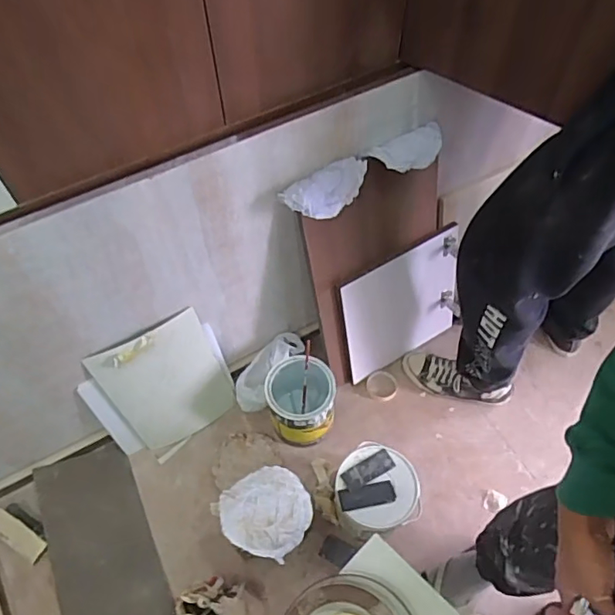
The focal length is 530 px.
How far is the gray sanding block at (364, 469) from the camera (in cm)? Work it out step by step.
Endpoints: (343, 484), (390, 456)
Real size ≈ 11.4 cm
Size in the image = sqrt((390 - 343)^2 + (484 - 456)^2) = 55 px
Depth = focal length * real size / size in the image = 530 * 11.4 / 55 = 109.9 cm
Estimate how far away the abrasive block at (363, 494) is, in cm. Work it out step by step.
Endpoints: (338, 501), (394, 490)
Real size ≈ 11.6 cm
Size in the image = sqrt((394 - 338)^2 + (501 - 490)^2) = 57 px
Depth = focal length * real size / size in the image = 530 * 11.6 / 57 = 107.9 cm
